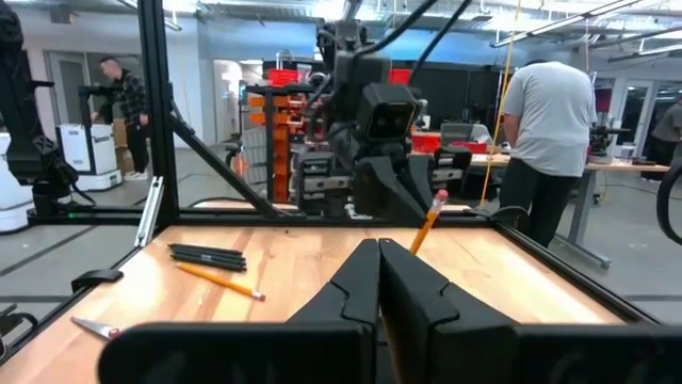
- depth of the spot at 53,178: 67.5 cm
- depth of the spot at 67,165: 70.1 cm
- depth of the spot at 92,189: 346.1 cm
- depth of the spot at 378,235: 70.9 cm
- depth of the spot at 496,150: 248.6 cm
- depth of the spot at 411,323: 6.8 cm
